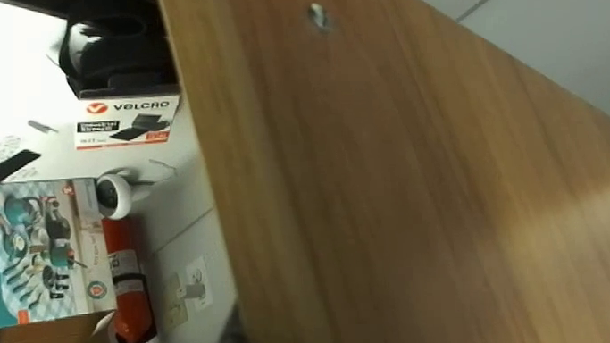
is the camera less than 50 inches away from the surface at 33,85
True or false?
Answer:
true
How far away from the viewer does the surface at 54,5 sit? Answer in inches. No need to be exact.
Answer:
Depth: 36 inches.
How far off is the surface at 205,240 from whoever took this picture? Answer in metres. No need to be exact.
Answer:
Approximately 1.36 metres.
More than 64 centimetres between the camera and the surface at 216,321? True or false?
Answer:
true
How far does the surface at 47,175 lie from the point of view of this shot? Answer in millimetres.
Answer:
The surface at 47,175 sits about 1317 millimetres away.
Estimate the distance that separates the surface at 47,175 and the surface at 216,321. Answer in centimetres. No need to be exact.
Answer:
Approximately 44 centimetres.
